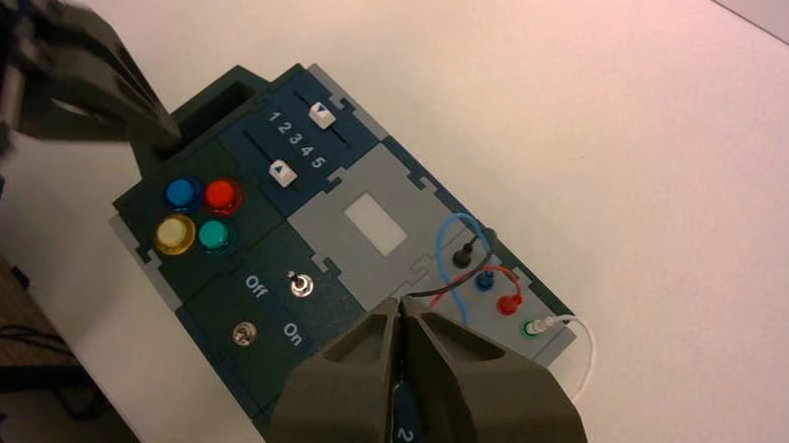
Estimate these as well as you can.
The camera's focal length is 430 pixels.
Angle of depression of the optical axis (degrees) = 71
